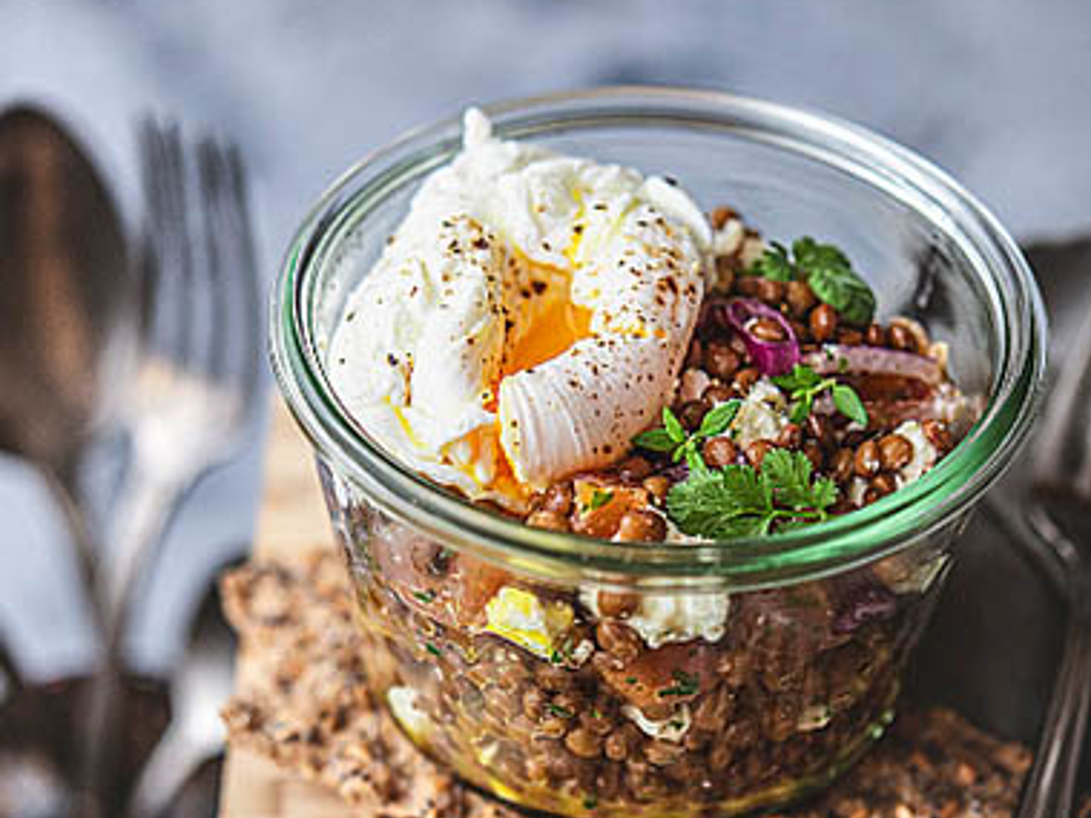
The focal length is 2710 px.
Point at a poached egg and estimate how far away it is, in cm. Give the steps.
Pixel: (523, 317)
Opposite edges: (377, 440), (673, 185)
Size in pixels = sqrt((673 - 377)^2 + (440 - 185)^2) = 391 px
Real size ≈ 5.3 cm
Distance = focal length * real size / size in pixels = 2710 * 5.3 / 391 = 36.7 cm
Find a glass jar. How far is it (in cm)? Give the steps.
Pixel: (710, 607)
Opposite edges: (475, 779), (894, 147)
Size in pixels = sqrt((894 - 475)^2 + (779 - 147)^2) = 758 px
Real size ≈ 10.5 cm
Distance = focal length * real size / size in pixels = 2710 * 10.5 / 758 = 37.5 cm
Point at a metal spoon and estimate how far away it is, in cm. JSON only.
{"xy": [188, 718], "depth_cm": 55.8}
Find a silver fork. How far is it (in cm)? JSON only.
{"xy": [173, 397], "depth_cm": 57.0}
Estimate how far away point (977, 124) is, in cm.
67.2
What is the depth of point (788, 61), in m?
0.675
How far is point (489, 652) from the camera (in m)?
0.369
